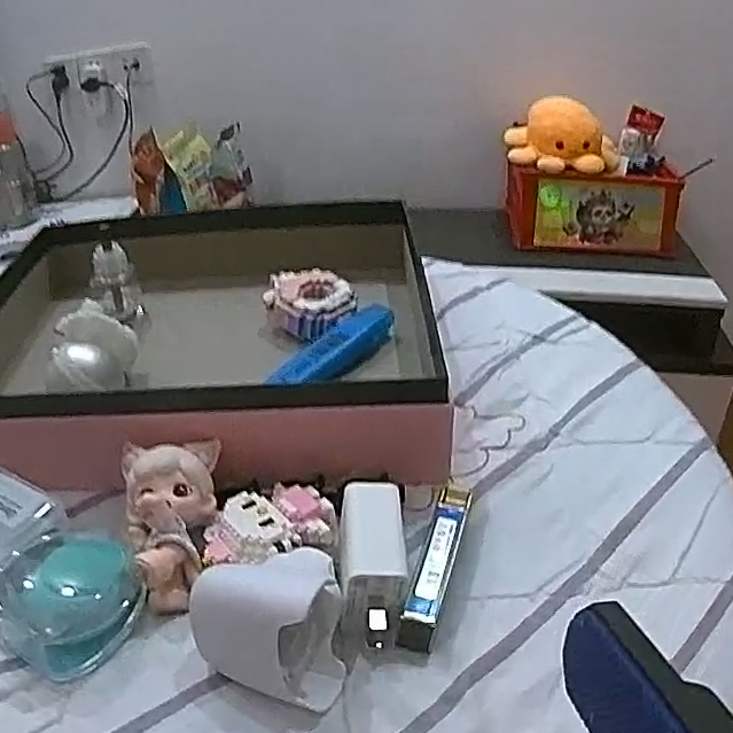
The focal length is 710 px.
If someone slid the white holder near 262,623 over to the doll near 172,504, would it travel up or down in the frame?
=> Up.
Does the white holder near 262,623 measure over 3 centimetres across? Write 1 for yes and 0 for no.
=> 1
How far should the white charger near 376,576 move left/right, up/down and forward/back, in the camera's frame, to reach where the doll near 172,504 is? Answer in centimetres.
=> Left 8.1 centimetres, up 2.0 centimetres and forward 5.3 centimetres.
